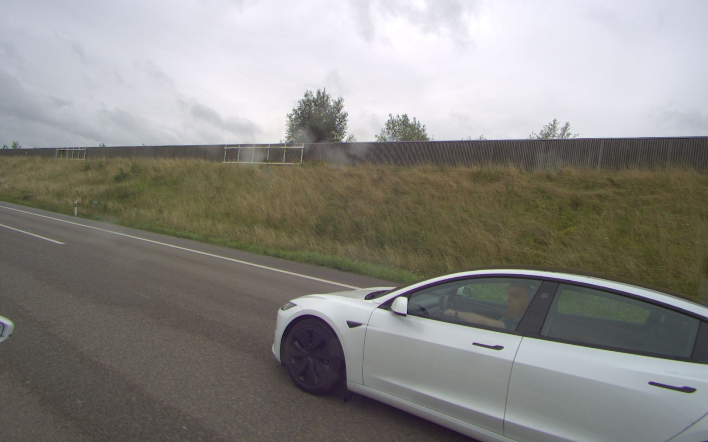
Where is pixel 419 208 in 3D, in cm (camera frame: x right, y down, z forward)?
(361, -124, 2066)

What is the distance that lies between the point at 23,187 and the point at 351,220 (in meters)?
48.3

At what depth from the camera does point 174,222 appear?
2609 centimetres

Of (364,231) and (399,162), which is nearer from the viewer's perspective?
(364,231)

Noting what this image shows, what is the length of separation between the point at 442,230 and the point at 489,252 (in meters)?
2.90

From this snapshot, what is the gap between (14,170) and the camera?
187ft

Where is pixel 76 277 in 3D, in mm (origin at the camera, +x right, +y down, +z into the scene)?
(-5221, 848, 6793)

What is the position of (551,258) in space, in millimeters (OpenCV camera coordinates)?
(7971, 1097, 14818)

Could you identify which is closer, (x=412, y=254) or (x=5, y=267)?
(x=5, y=267)

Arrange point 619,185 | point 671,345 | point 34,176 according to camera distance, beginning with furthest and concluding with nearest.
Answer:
point 34,176 → point 619,185 → point 671,345

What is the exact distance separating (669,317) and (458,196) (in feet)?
62.3

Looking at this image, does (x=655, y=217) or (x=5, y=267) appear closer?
(x=5, y=267)

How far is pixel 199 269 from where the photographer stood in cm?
979

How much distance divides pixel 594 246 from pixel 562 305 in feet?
50.4

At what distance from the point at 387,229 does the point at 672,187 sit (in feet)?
45.0

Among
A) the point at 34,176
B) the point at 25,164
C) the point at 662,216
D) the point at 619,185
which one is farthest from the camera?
the point at 25,164

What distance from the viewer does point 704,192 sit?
16.3 meters

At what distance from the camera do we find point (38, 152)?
64.6m

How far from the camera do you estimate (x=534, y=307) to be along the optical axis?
260 cm

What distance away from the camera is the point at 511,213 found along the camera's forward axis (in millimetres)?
18324

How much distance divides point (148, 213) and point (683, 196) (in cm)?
3385

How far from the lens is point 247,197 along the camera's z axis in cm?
2665

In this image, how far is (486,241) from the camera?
16.7m
